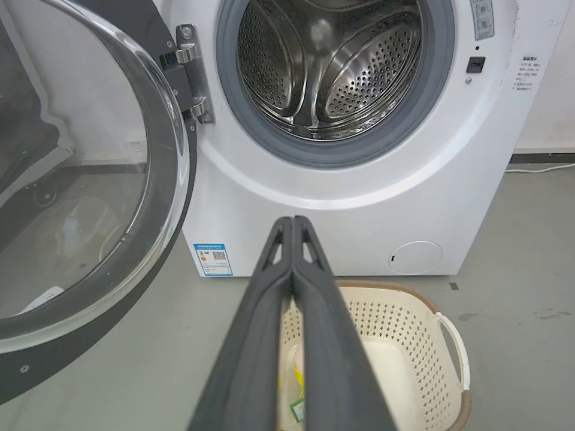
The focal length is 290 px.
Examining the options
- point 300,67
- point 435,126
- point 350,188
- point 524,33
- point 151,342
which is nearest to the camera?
point 524,33

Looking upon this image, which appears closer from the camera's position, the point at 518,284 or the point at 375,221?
the point at 375,221

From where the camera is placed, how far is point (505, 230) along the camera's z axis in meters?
0.801

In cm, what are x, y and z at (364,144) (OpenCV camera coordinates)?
(13.1, -12.2, 49.4)

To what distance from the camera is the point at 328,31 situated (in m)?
0.672

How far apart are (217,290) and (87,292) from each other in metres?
0.433

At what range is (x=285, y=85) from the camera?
766 millimetres

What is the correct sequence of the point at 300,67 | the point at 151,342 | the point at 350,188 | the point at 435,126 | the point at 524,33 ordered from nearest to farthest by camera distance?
the point at 524,33 → the point at 435,126 → the point at 350,188 → the point at 151,342 → the point at 300,67

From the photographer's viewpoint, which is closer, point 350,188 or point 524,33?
point 524,33

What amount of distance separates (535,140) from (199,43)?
1171mm

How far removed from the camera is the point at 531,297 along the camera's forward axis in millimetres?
635

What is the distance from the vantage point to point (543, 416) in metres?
0.461

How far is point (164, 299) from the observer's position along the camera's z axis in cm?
71.6

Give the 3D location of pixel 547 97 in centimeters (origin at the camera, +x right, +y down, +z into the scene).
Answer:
(85.7, -39.0, 88.3)

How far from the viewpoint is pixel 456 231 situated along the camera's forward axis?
0.574 metres

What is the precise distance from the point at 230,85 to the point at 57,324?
1.198ft

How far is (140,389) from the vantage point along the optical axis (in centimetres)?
56.2

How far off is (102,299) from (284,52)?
0.650 meters

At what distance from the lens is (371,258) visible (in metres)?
0.638

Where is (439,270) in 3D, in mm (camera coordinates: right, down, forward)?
(347, 127, 656)

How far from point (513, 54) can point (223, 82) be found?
0.411 meters

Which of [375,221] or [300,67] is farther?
[300,67]

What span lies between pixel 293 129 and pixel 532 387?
2.092 ft
